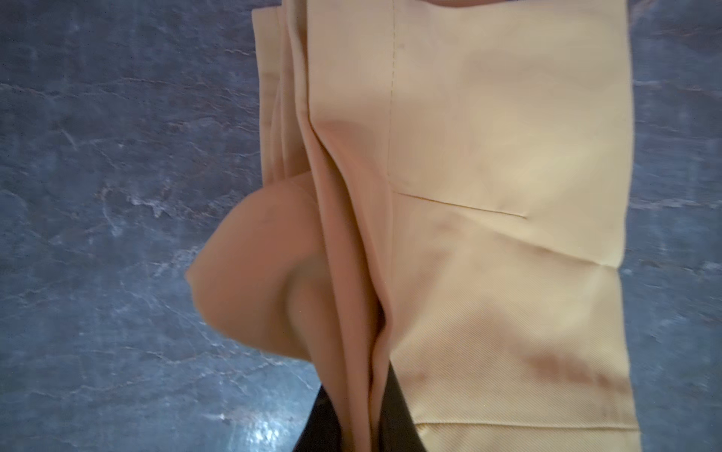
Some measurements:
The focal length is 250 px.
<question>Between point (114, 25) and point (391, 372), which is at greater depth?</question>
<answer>point (114, 25)</answer>
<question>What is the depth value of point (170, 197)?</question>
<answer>about 149 millimeters</answer>
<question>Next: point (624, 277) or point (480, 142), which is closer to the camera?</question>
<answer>point (480, 142)</answer>
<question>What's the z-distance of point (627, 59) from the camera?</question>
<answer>about 160 millimeters</answer>
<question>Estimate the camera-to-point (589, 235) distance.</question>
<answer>about 127 millimeters</answer>
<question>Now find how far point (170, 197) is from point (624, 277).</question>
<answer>about 279 millimeters</answer>
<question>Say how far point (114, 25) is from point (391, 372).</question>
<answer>about 230 millimeters</answer>
